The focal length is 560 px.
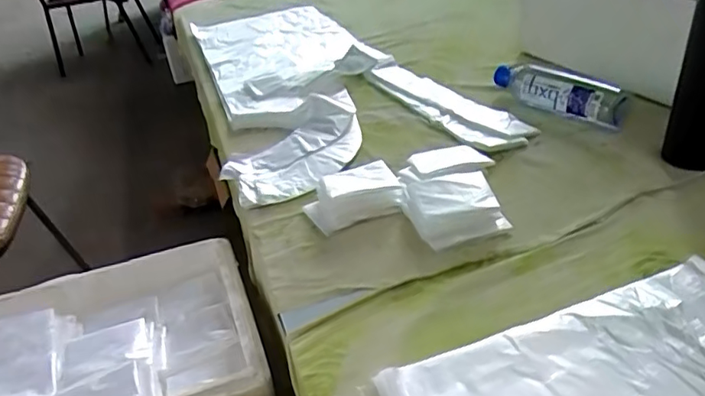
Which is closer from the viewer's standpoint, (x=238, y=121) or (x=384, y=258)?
(x=384, y=258)

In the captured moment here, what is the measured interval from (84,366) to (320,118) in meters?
0.45

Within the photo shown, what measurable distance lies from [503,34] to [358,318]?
2.608 feet

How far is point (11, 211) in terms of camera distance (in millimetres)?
1103

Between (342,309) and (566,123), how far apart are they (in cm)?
43.0

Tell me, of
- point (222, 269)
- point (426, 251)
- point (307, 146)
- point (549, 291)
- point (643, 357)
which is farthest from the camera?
point (307, 146)

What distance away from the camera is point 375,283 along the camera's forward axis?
1.814 feet

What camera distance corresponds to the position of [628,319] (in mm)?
472

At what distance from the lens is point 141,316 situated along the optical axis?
2.170ft

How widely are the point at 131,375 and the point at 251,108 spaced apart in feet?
1.70

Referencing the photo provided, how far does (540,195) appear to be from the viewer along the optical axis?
2.151 ft

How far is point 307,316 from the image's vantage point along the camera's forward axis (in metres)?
0.53

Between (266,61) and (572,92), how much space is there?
64.9 centimetres

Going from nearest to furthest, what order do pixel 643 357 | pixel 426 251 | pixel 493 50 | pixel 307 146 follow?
pixel 643 357 → pixel 426 251 → pixel 307 146 → pixel 493 50

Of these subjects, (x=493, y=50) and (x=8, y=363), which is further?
(x=493, y=50)

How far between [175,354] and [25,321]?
178 millimetres

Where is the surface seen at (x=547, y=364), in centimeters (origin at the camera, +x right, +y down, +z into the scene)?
(15.7, 13.4, 44.8)

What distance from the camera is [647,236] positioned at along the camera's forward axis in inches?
22.53

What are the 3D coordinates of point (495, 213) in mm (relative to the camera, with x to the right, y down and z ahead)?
(153, 17, 594)

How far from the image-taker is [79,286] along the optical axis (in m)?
0.70

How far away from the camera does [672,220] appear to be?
1.909 feet

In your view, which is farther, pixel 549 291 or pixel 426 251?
pixel 426 251

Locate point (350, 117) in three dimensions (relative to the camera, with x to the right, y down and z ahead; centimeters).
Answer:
(-0.3, -12.3, 85.0)
